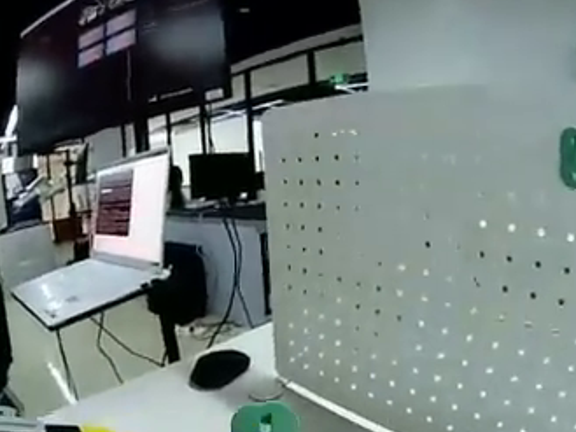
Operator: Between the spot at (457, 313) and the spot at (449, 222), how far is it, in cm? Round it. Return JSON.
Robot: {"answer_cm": 8}
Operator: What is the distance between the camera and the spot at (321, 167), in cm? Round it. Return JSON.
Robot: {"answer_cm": 40}
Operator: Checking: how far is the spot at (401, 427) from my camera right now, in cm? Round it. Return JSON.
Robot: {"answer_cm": 35}
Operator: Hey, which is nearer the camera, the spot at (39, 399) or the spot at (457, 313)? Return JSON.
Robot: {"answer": "spot at (457, 313)"}
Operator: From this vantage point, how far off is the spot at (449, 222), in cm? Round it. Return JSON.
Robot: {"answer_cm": 30}
